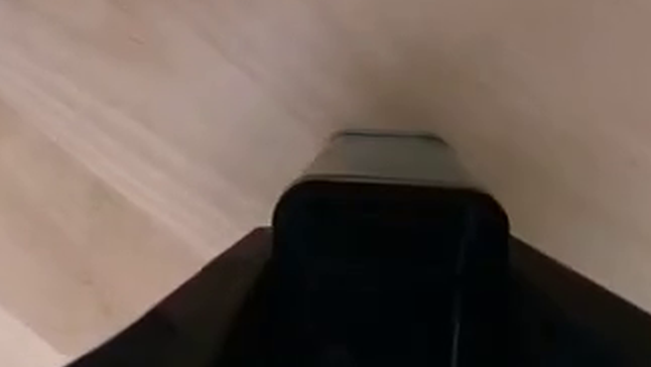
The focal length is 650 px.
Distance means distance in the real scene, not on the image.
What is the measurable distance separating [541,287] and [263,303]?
0.034 m

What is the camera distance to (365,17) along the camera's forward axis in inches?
6.20

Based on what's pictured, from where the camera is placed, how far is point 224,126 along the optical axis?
0.166 metres

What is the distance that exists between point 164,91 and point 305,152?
0.040 meters

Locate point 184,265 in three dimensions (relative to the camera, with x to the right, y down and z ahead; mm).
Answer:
(-37, 21, 174)

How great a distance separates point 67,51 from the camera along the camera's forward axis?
0.553 ft

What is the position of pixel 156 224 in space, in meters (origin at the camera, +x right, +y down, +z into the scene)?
(-0.045, 0.011, 0.173)

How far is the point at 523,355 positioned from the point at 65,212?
0.133 metres

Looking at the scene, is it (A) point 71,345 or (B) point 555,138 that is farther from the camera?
(A) point 71,345

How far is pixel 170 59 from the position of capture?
6.51 inches

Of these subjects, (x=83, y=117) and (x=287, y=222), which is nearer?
(x=287, y=222)

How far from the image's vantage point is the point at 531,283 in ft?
0.267

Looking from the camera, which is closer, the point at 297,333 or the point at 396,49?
the point at 297,333

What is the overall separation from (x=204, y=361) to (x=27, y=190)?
0.134m

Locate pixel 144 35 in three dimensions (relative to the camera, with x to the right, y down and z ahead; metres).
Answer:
(-0.047, -0.038, 0.165)

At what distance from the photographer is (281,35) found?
161 mm

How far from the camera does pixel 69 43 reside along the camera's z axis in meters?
0.168

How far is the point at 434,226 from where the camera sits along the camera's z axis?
8.4cm

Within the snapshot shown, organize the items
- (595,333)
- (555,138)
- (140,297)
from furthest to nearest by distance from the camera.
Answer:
(140,297) → (555,138) → (595,333)

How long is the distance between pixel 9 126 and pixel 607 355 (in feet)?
0.527

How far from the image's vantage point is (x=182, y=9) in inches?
6.41

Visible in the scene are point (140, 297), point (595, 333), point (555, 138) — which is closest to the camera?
point (595, 333)
